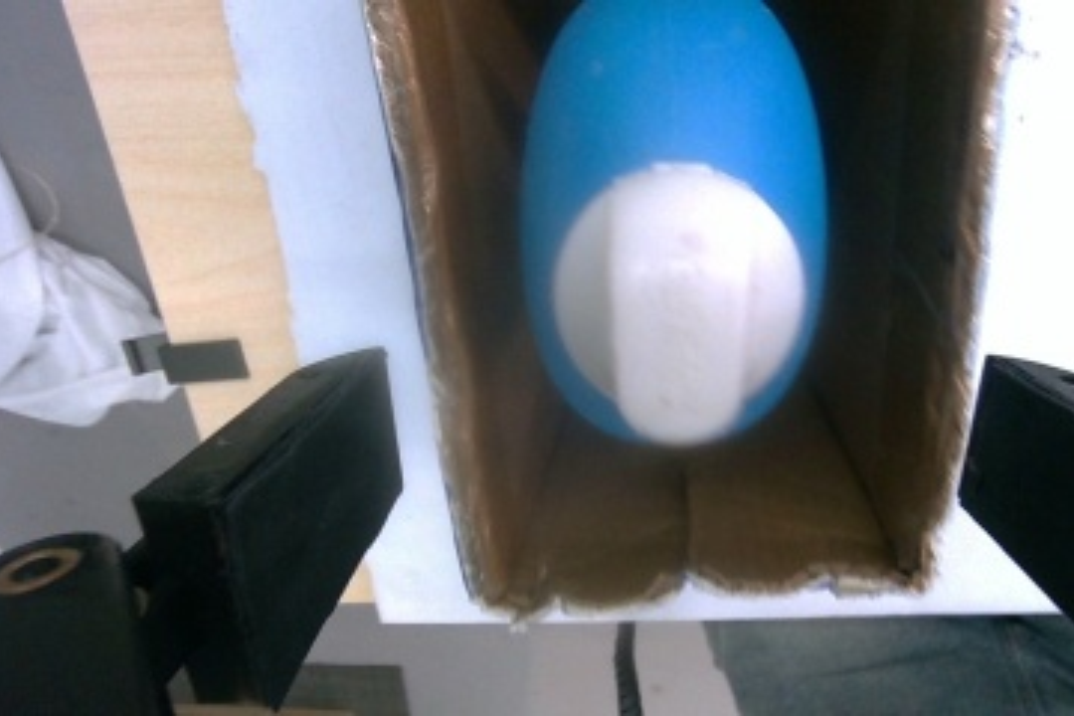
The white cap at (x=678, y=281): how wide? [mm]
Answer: around 32mm
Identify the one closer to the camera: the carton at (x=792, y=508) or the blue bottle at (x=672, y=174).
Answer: the blue bottle
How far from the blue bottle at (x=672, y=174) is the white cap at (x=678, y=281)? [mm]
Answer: around 14mm
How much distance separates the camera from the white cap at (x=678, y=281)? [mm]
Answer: around 78mm
